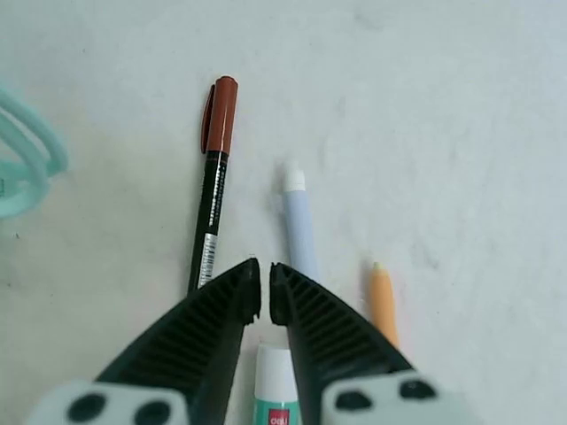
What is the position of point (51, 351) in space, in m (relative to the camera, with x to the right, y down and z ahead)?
(-0.110, 0.063, 0.183)

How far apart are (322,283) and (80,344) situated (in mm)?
117

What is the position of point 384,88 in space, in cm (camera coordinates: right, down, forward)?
(5.3, -7.1, 22.8)

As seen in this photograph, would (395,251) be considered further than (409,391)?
Yes

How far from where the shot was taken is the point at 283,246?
0.669 ft

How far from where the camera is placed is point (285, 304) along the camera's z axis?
4.64 inches

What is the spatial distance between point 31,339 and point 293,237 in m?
0.130

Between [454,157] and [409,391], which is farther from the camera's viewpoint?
[454,157]

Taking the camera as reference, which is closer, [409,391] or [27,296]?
[409,391]

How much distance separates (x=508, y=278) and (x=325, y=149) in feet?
0.387

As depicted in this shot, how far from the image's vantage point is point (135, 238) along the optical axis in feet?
0.647

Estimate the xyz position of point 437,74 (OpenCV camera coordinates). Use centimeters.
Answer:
(8.4, -8.0, 23.3)

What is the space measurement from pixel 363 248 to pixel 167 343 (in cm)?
13.2

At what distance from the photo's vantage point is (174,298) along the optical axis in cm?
19.3

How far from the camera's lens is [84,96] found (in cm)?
21.1

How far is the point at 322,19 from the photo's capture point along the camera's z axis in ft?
0.769

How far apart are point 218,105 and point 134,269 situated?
92 millimetres

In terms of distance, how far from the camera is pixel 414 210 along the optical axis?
0.214m

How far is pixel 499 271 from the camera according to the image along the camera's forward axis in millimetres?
210

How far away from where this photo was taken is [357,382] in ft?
0.265

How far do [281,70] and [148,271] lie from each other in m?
0.130
